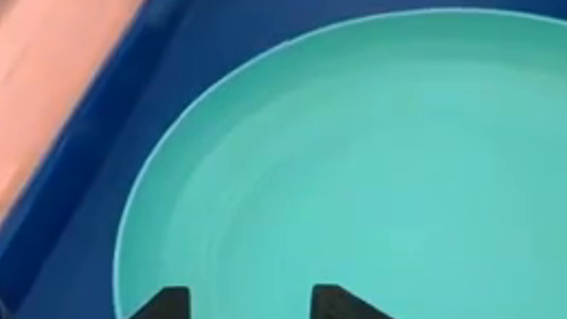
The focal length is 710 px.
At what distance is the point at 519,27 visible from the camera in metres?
0.348

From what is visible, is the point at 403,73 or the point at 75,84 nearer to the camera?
the point at 403,73

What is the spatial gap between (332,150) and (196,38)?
0.430 ft

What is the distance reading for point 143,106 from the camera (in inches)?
15.57

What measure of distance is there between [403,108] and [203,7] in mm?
158

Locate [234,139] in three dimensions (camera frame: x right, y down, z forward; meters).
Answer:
(-0.025, -0.009, 0.338)

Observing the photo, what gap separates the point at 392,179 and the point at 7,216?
18.0cm

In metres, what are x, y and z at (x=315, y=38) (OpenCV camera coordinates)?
(0.014, -0.059, 0.359)

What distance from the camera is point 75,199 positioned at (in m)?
0.349

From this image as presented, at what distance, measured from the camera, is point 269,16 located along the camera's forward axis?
0.434 meters

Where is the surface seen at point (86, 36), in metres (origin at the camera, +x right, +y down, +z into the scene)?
(-0.128, -0.080, 0.452)

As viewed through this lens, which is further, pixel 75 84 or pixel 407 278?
pixel 75 84

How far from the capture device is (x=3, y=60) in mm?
447

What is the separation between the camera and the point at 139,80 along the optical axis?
15.80 inches

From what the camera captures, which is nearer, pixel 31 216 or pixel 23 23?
pixel 31 216

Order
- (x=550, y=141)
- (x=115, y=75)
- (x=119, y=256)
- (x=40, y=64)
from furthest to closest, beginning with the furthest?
(x=40, y=64)
(x=115, y=75)
(x=550, y=141)
(x=119, y=256)

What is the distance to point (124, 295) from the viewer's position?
27.6cm

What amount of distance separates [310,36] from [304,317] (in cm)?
14.2

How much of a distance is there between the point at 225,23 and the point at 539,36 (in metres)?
0.179

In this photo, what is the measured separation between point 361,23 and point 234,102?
7.5cm

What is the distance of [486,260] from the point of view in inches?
11.76

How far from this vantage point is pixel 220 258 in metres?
0.309

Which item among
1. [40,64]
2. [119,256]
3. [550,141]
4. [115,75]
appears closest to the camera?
[119,256]
